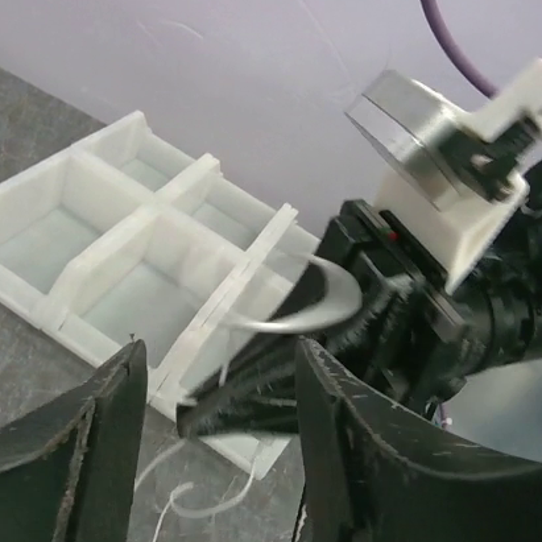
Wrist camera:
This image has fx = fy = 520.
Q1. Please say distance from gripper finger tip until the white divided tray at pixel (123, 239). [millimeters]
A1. ~384 mm

